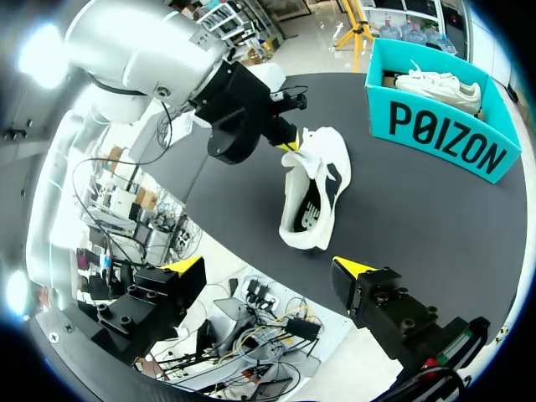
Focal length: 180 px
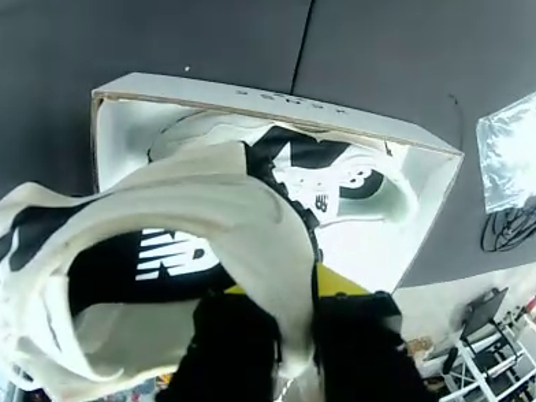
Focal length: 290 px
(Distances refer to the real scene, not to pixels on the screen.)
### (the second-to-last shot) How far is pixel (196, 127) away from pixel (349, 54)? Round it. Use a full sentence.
A straight line from pixel (196, 127) to pixel (349, 54) would be 2.2 m long.

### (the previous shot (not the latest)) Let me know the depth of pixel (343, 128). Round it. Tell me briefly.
The distance from the camera to pixel (343, 128) is 0.4 m.

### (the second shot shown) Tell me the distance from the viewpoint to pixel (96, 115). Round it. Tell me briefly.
Pixel (96, 115) has a depth from the camera of 0.2 m.

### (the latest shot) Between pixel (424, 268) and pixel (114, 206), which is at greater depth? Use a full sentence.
Comparing pixel (114, 206) and pixel (424, 268), the more distant object is pixel (424, 268).

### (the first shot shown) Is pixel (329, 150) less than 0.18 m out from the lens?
No

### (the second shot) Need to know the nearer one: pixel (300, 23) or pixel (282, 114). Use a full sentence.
Pixel (300, 23) and pixel (282, 114) differ in depth, and the closer of them is pixel (282, 114).

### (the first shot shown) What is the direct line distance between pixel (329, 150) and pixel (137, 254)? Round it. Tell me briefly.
The straight-line distance between pixel (329, 150) and pixel (137, 254) is 2.6 m.

